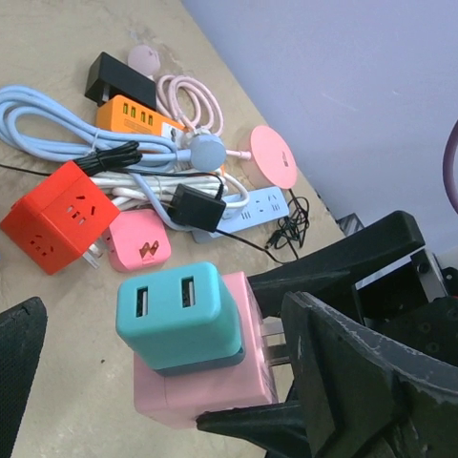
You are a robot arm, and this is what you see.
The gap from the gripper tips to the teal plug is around 10 millimeters.
